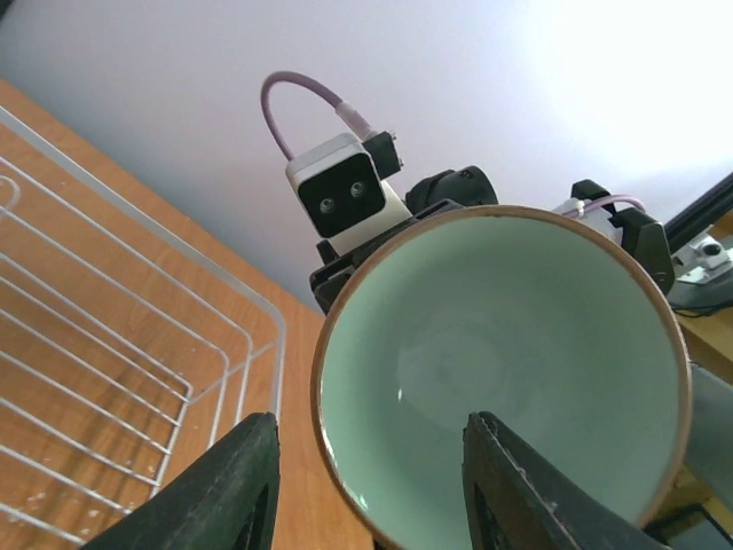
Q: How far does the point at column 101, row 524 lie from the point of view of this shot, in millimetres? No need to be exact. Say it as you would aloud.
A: two hundred eighty-six millimetres
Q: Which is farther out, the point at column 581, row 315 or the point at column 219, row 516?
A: the point at column 581, row 315
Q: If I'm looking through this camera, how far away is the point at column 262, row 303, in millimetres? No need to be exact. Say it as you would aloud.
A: four hundred twenty-one millimetres
